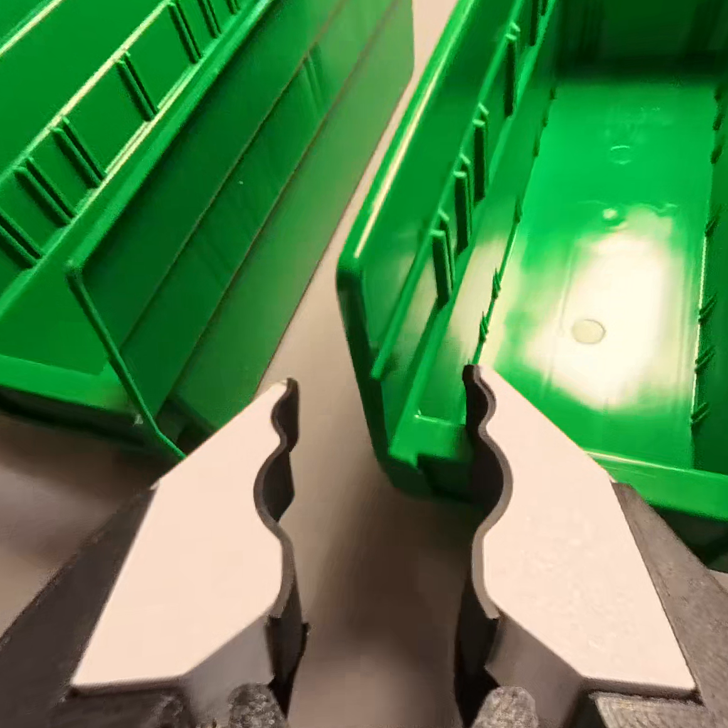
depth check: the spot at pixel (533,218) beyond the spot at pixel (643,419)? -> yep
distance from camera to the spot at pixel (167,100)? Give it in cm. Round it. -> 26 centimetres
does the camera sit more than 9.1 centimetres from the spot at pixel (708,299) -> yep
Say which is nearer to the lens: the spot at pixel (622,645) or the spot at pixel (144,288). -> the spot at pixel (622,645)
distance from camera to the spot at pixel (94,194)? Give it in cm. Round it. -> 23 centimetres
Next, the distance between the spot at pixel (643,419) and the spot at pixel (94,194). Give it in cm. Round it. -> 24 centimetres
